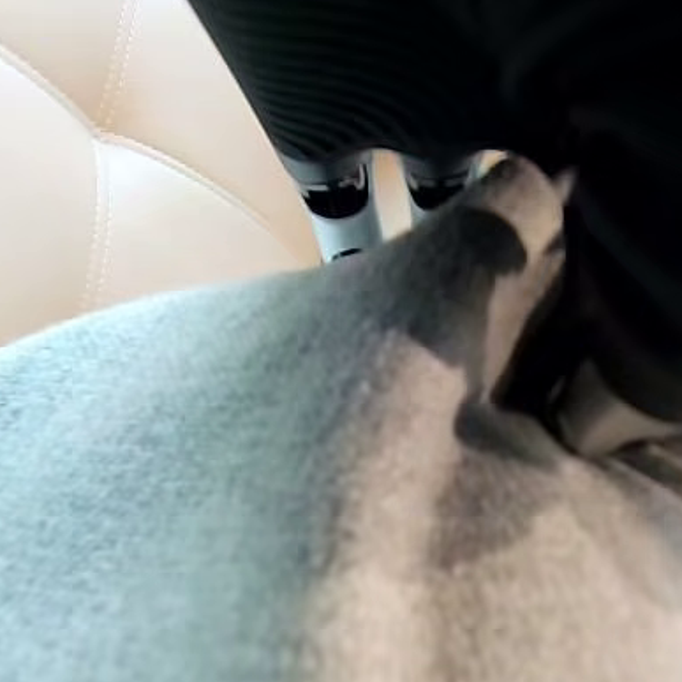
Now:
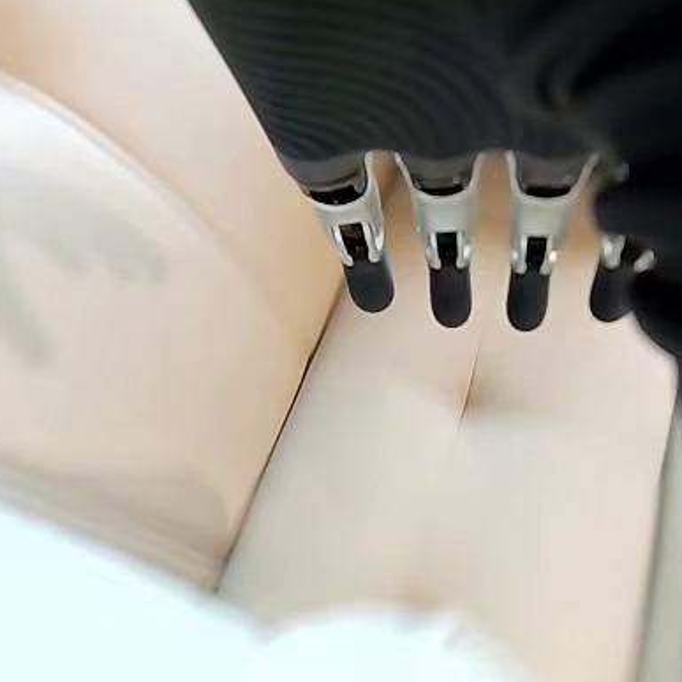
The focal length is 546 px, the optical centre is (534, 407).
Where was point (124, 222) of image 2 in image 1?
[222, 216]
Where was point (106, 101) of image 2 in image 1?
[182, 125]
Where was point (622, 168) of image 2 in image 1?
on the gripper
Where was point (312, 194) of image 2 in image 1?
on the gripper
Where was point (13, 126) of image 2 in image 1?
[147, 169]
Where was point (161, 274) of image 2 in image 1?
[250, 246]
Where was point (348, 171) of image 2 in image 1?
on the gripper
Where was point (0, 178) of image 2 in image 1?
[156, 212]
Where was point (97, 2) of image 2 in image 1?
[151, 45]
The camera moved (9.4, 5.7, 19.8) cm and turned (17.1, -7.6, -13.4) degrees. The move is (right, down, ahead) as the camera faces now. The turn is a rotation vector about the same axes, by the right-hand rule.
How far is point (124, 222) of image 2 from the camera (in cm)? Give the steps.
In image 1: (222, 216)
Lens distortion: small
Without the rotation = (222, 216) rotated by (-17.1, 7.6, 13.4) degrees = (356, 341)
Shift in x = 356 − 124 = 232 px
Pixels from centre = 356 − 534 = -178 px
Depth = (focal length × move right − pixels from centre × move ahead) / shift = (546 × 9.4 − (-178) × 19.8) / 232 = (5132.4 − (-3524.4)) / 232 = 8656.8 / 232 = 37.3 cm
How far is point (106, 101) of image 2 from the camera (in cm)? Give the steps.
In image 1: (182, 125)
Lens distortion: small
Without the rotation = (182, 125) rotated by (-17.1, 7.6, 13.4) degrees = (352, 266)
Shift in x = 352 − 106 = 246 px
Pixels from centre = 352 − 534 = -182 px
Depth = (focal length × move right − pixels from centre × move ahead) / shift = (546 × 9.4 − (-182) × 19.8) / 246 = (5132.4 − (-3603.6)) / 246 = 8736 / 246 = 35.5 cm
